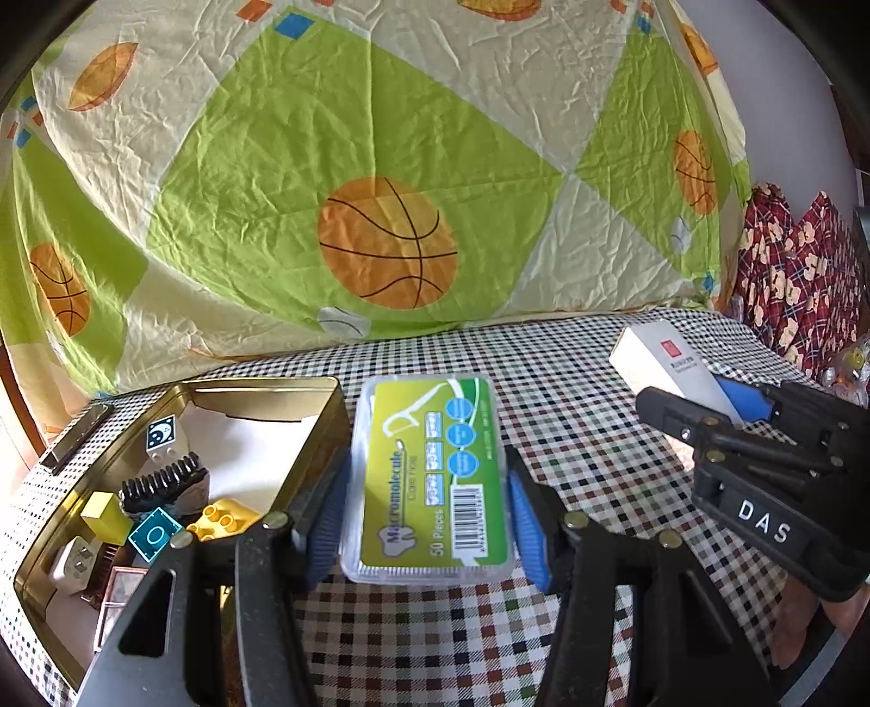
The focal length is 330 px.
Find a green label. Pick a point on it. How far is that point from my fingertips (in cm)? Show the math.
Where the fingertips would meet: pixel (424, 458), depth ≈ 13.1 cm
Green label: pixel (433, 475), depth ≈ 10.0 cm
Forward = object depth - fingertip depth = 10.0 - 13.1 = -3.1 cm
Right of the fingertips ≈ 0.3 cm
Down from the fingertips ≈ -0.3 cm
Straight-line distance = √(forward² + right² + down²) = √((-3.1)² + 0.3² + (-0.3)²) = 3.1 cm
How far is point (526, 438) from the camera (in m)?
0.25
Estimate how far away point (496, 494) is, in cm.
9.6
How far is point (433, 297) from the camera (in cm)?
39.2
